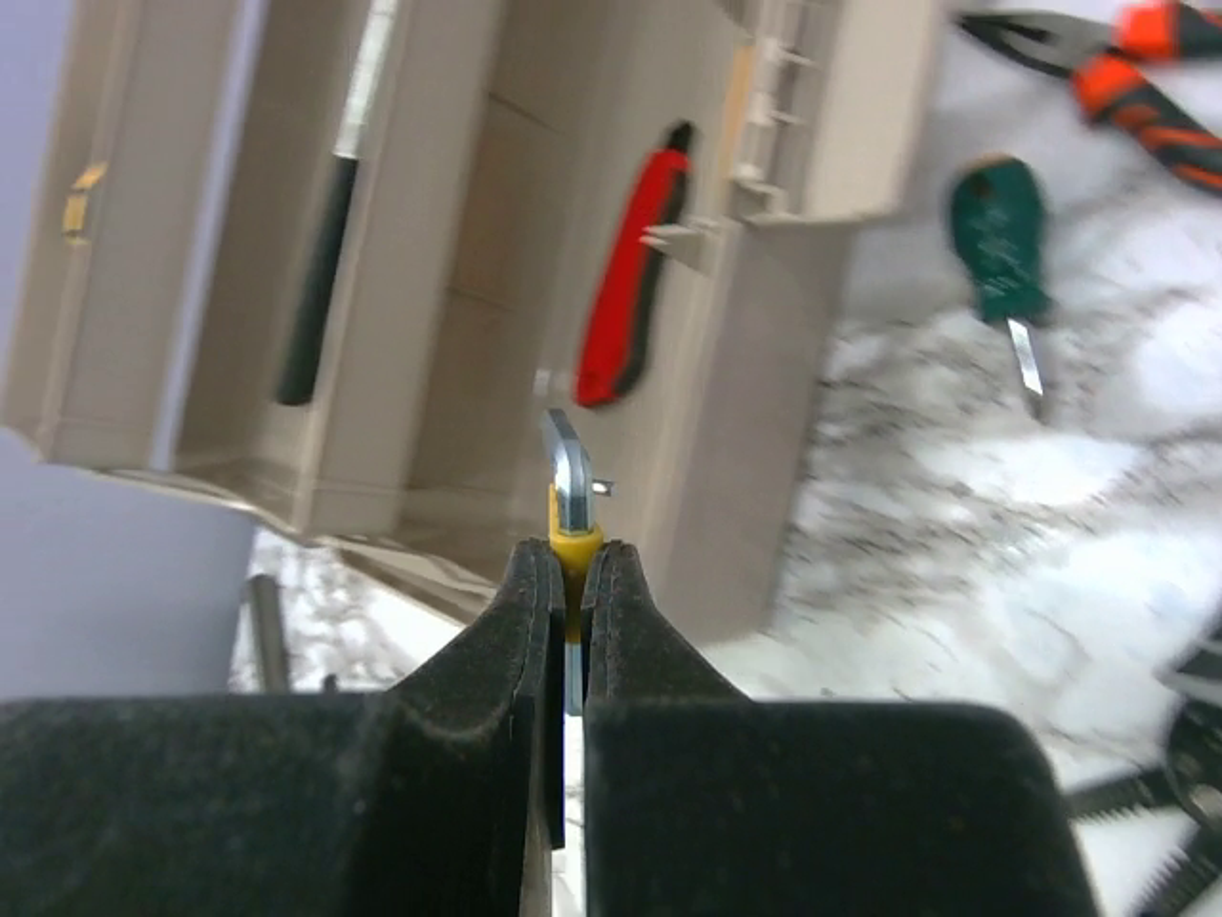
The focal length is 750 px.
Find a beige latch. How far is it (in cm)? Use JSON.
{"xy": [96, 172], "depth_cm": 34.0}
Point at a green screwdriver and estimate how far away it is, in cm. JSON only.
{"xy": [995, 214], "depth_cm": 26.5}
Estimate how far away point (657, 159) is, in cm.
39.9
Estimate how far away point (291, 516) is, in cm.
32.0
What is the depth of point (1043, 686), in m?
0.26
